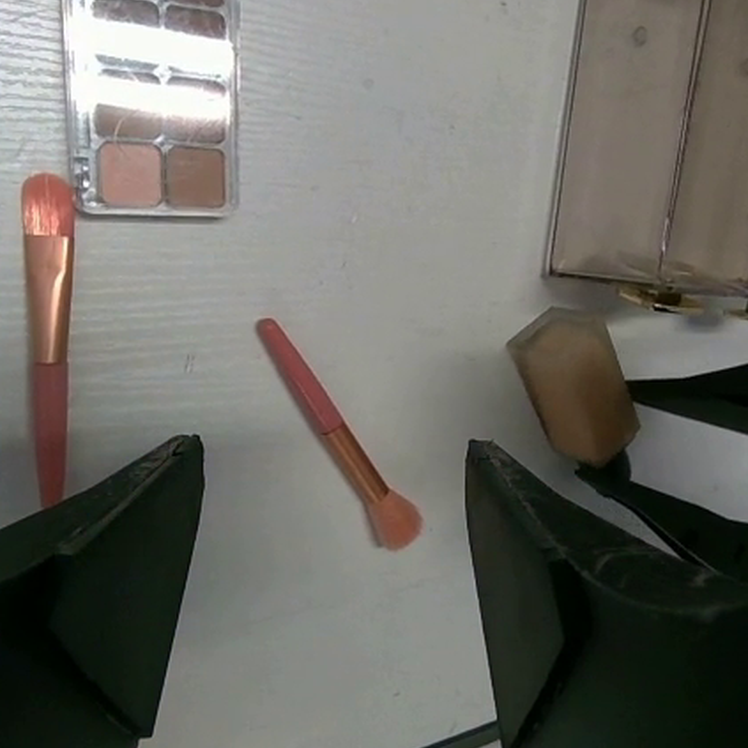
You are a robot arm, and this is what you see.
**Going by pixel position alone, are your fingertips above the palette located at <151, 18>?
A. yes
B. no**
B

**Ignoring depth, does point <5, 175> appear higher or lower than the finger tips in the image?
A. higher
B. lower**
A

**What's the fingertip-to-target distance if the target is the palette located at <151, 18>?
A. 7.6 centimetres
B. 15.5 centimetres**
B

